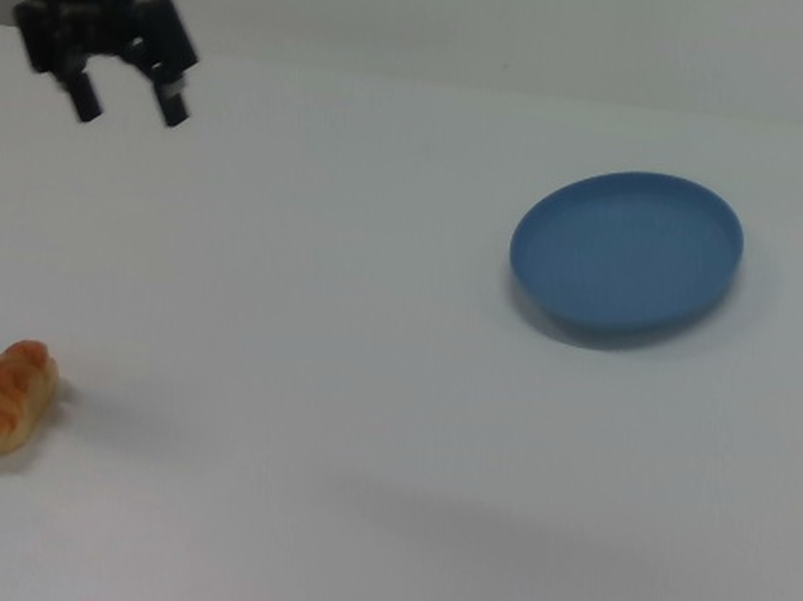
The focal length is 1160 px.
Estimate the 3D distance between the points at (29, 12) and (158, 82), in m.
0.13
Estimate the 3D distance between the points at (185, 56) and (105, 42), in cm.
6.0
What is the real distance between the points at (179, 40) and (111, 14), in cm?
5.3
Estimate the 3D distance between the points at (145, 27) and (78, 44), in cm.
7.8
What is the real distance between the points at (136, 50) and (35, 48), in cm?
10.3
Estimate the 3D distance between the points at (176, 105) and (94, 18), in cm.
8.8
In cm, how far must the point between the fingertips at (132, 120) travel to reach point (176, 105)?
6.0
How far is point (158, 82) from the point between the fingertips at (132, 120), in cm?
6.9
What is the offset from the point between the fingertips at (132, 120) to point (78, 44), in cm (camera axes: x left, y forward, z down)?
3.0, -3.3, -5.8
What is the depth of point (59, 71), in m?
0.92
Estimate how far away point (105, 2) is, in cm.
85.7
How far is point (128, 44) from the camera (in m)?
0.88
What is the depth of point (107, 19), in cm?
86.5
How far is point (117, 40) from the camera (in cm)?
86.7
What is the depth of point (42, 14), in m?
0.90
